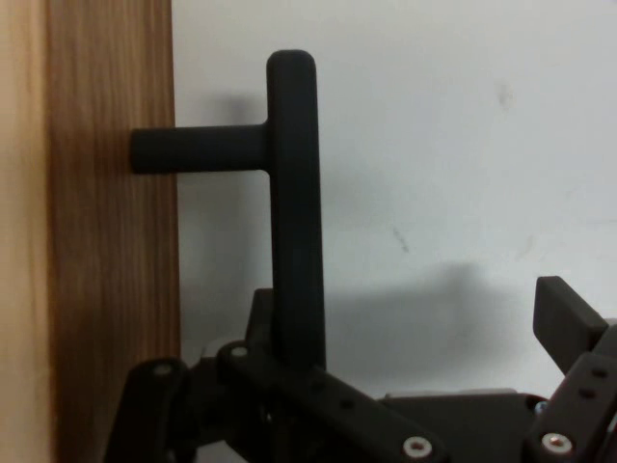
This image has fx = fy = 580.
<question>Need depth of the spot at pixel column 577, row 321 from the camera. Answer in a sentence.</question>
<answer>The spot at pixel column 577, row 321 lies at roughly 15.3 centimetres from the camera.</answer>
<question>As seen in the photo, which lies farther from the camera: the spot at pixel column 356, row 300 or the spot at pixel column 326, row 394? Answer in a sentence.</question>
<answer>Depth comparison of the spot at pixel column 356, row 300 and the spot at pixel column 326, row 394: the farther is the spot at pixel column 356, row 300.</answer>
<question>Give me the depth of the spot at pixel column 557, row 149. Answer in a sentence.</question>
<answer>Looking through the camera, the spot at pixel column 557, row 149 is about 22.8 centimetres away.</answer>
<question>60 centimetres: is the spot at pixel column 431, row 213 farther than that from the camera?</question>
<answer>no</answer>
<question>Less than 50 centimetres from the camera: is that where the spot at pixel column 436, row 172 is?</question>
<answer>yes</answer>
